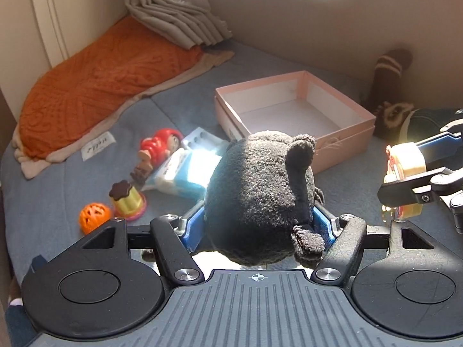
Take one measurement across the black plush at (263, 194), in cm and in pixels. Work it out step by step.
Physical size ≈ 6.7 cm
Endpoints: (262, 132), (265, 264)
Apparent size = √((265 − 262)² + (264 − 132)²) = 132 px
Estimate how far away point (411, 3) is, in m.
0.328
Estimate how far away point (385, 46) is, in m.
0.425
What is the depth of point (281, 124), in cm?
44.2
